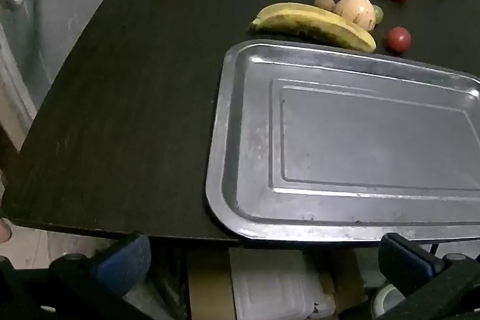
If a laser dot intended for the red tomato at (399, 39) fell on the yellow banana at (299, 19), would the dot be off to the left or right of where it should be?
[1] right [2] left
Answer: [2]
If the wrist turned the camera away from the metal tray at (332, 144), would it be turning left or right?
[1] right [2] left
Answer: [2]
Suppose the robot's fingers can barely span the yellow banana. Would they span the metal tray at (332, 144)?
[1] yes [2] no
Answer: [2]
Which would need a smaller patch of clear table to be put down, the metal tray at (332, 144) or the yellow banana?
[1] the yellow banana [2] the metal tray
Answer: [1]
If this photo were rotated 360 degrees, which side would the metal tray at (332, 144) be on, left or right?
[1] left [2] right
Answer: [2]
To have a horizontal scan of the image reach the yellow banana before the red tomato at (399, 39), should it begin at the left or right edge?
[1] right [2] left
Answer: [2]
